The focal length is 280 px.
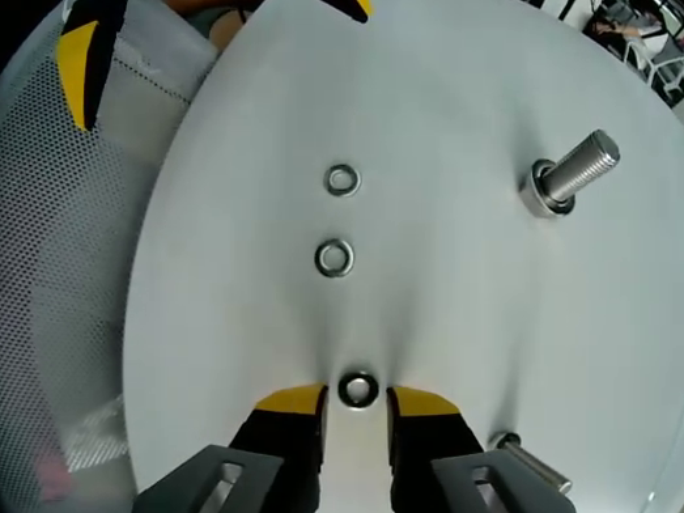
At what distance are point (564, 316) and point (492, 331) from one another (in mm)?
53

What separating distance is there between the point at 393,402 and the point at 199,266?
11.7 centimetres

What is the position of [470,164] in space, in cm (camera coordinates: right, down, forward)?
(7.4, -5.4, 14.3)

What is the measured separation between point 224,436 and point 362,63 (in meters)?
0.251

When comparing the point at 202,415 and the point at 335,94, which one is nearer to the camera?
the point at 202,415

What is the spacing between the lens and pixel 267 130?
0.505 feet

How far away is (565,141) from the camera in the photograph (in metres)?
0.147

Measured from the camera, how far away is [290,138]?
0.151 m

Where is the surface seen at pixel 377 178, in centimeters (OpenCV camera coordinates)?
(1.9, -4.1, 14.2)

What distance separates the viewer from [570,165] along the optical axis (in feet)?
0.317

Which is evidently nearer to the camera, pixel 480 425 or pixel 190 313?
pixel 480 425

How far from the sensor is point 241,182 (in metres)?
0.146

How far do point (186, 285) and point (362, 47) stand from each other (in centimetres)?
20.6

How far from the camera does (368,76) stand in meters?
0.161

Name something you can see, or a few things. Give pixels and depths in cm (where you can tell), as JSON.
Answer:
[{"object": "small bolt", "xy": [525, 461]}, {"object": "large upright bolt", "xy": [566, 173], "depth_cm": 10.1}]

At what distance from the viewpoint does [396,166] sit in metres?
0.143

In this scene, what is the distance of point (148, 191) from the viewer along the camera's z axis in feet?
0.506
